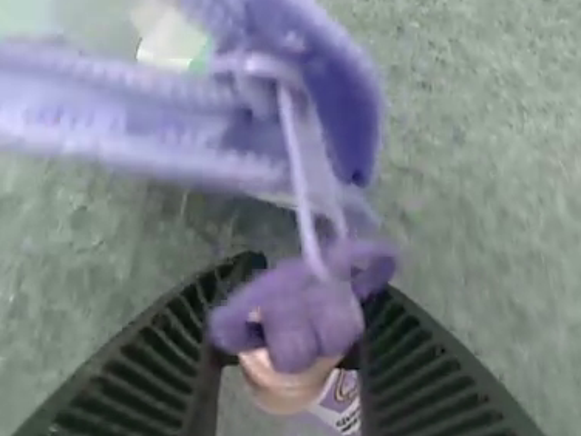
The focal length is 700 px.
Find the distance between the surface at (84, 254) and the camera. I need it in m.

around 0.264 m

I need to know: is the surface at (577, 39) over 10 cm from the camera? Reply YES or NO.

YES

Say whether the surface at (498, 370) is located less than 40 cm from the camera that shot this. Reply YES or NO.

YES

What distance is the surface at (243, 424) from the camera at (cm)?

around 24.3 cm

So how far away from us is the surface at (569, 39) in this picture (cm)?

around 31.1 cm

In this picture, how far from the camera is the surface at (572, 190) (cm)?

around 28.2 cm

